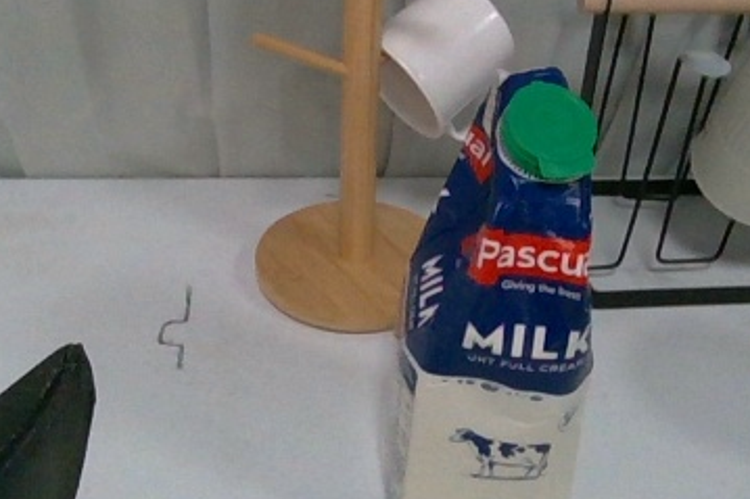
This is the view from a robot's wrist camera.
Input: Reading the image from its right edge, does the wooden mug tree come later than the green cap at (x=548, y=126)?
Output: Yes.
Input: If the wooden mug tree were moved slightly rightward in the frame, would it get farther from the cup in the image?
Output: No.
